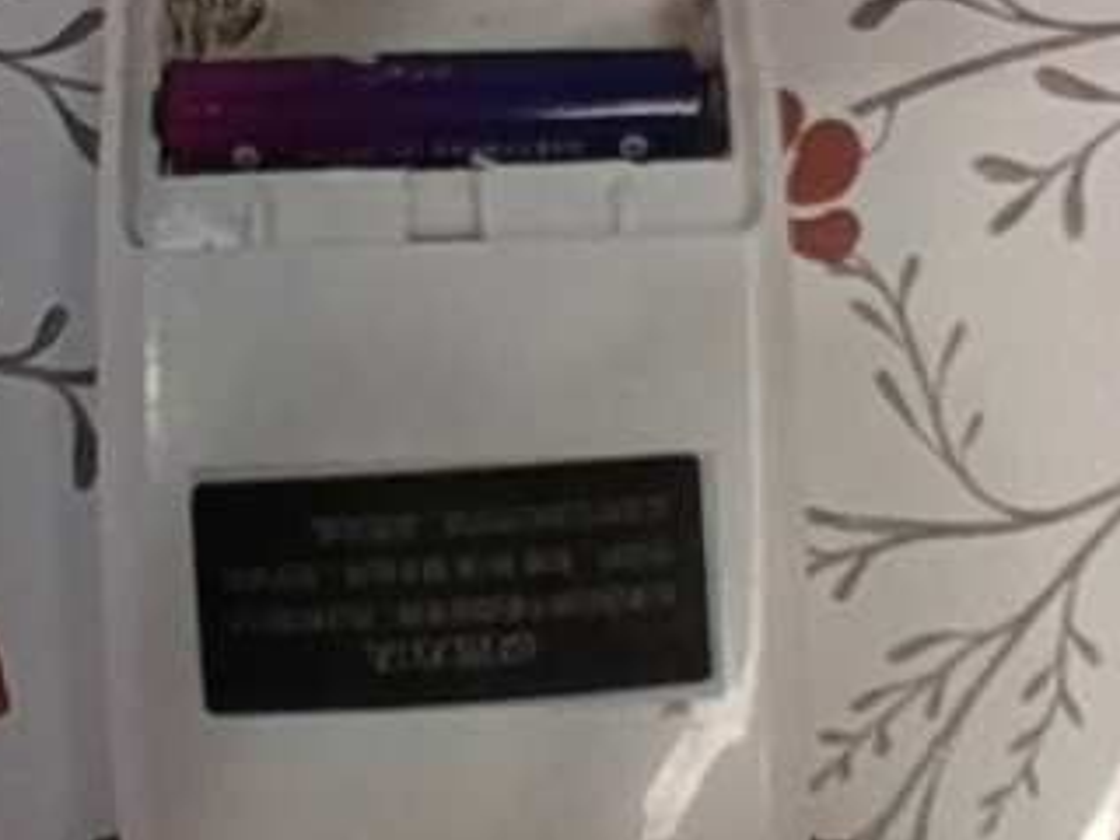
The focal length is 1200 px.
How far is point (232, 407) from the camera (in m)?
0.085
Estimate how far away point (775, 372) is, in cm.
8.8
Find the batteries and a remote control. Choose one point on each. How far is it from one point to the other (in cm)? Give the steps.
Batteries: pixel (428, 110), depth ~ 9.3 cm
Remote control: pixel (446, 526), depth ~ 8.4 cm
Gap in the image plane ~ 3.1 cm
Depth gap = 9.3 - 8.4 = 0.9 cm
Distance = sqrt(gap in the image plane**2 + depth gap**2) = sqrt(3.1**2 + 0.9**2) = 3.2 cm
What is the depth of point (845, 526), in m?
0.102
